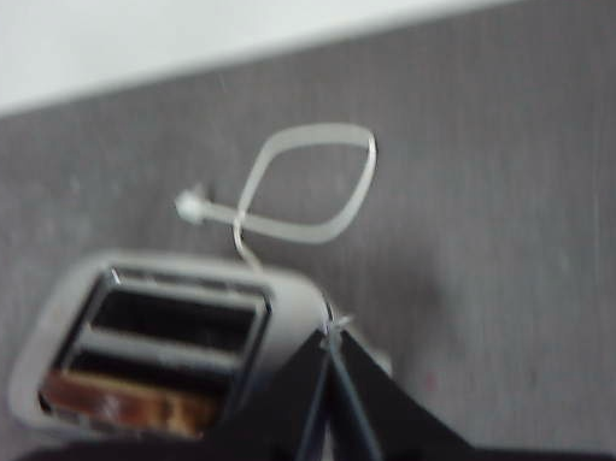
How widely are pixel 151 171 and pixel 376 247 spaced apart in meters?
0.376

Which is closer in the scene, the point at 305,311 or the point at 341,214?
the point at 305,311

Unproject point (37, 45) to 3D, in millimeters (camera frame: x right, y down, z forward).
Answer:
(-410, -283, 860)

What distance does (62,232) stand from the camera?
79.2cm

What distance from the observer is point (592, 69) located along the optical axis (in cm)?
62.2

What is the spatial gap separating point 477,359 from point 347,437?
435mm

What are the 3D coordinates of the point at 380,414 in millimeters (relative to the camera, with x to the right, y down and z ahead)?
(12, 30, 88)

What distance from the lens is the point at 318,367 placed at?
0.347 ft

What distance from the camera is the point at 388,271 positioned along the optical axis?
57.9 cm

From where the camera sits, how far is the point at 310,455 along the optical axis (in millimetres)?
94

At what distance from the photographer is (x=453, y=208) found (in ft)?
1.940

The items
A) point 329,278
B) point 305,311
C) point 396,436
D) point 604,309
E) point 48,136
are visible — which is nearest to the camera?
point 396,436

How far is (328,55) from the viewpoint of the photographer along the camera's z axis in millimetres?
807

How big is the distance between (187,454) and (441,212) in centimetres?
56.2

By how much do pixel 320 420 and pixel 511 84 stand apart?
63.8cm

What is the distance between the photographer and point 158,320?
17.98 inches

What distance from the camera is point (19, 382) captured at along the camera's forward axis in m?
0.448

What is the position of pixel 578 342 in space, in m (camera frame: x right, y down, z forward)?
(0.242, 0.101, 0.476)

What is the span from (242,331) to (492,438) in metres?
0.236

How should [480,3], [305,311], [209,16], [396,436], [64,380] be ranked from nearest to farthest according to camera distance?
[396,436]
[305,311]
[64,380]
[480,3]
[209,16]

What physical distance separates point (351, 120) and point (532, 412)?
0.418m

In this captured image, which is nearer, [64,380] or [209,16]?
[64,380]

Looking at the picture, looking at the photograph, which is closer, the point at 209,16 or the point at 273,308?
the point at 273,308
